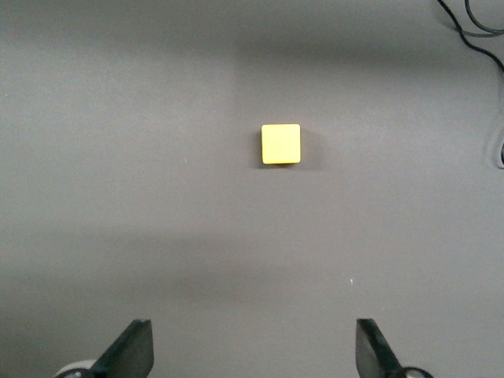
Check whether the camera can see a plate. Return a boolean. False
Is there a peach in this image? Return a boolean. False
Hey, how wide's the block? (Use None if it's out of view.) Something like 5.3 cm.
